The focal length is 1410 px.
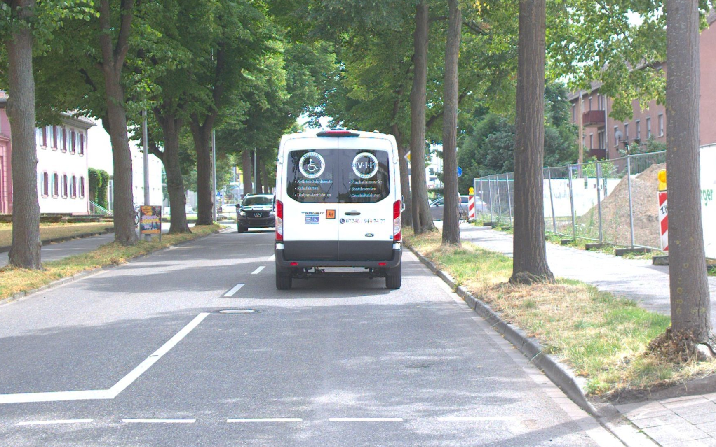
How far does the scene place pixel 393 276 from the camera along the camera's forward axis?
22.2 meters

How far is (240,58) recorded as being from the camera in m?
60.6

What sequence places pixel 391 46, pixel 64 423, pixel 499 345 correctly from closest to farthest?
1. pixel 64 423
2. pixel 499 345
3. pixel 391 46

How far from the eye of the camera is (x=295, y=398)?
10.8m

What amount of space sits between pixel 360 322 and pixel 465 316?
154 cm

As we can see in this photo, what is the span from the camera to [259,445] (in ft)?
29.0

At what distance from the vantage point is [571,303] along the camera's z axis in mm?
16845

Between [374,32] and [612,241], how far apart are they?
18001 mm

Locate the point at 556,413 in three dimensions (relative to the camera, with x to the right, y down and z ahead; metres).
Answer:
(1.39, 1.33, 9.92)

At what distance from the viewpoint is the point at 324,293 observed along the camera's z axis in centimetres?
2216

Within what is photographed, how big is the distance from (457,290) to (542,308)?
20.5 ft

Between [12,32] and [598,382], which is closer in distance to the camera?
[598,382]

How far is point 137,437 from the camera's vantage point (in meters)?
9.07

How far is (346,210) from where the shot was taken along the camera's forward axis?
21127 millimetres

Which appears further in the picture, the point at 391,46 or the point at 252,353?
the point at 391,46

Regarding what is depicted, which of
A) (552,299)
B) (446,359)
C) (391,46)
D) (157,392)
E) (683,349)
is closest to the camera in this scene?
(683,349)

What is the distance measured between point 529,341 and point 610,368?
3500 millimetres

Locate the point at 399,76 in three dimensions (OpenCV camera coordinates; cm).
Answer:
(158, -554, 5366)

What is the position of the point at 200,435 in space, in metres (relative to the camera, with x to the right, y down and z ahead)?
(-1.02, 1.37, 9.17)

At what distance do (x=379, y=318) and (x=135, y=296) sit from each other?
6.12 meters

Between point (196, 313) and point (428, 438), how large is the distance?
9.61 meters

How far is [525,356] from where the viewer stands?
44.3 ft

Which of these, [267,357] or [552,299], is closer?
[267,357]
